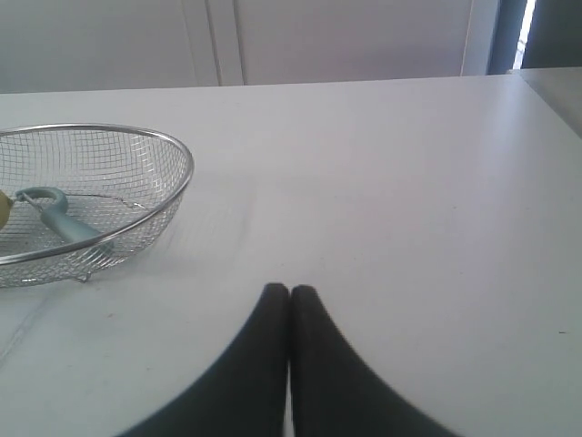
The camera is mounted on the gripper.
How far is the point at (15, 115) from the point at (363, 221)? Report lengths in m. About 0.62 m.
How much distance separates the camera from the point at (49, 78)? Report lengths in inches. About 43 in.
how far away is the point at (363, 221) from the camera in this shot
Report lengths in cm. About 41 cm.
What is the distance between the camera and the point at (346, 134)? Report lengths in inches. About 22 in.
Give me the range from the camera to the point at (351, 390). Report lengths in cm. About 7 cm.
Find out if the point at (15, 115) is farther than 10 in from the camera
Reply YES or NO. YES.
